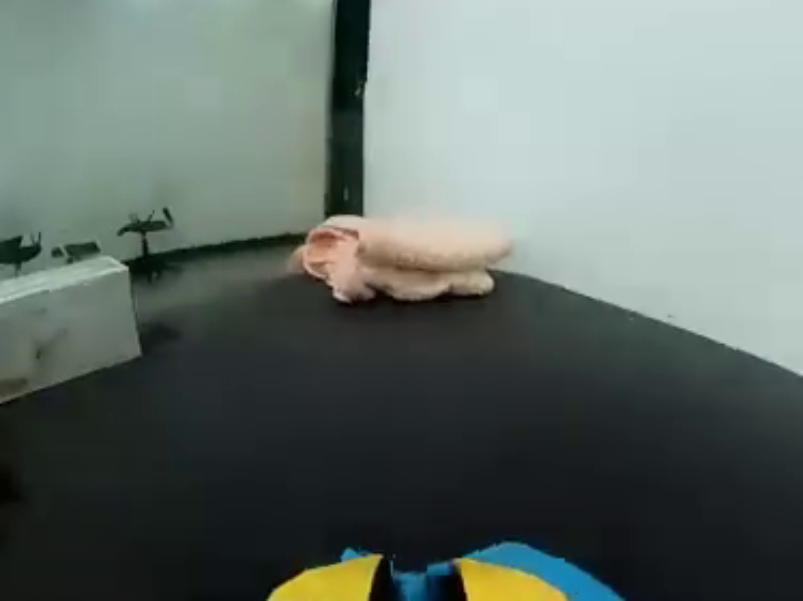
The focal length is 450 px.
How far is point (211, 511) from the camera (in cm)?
16.1
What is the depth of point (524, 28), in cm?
42.0
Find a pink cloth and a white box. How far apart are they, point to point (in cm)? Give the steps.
Pink cloth: at (411, 260), depth ≈ 39.5 cm
White box: at (76, 314), depth ≈ 24.0 cm
Difference in the image plane ≈ 23.0 cm
Depth difference = 39.5 − 24.0 = 15.5 cm
Total distance = √(difference in the image plane² + depth difference²) = √(23.0² + 15.5²) = 27.7 cm
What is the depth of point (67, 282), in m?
0.232
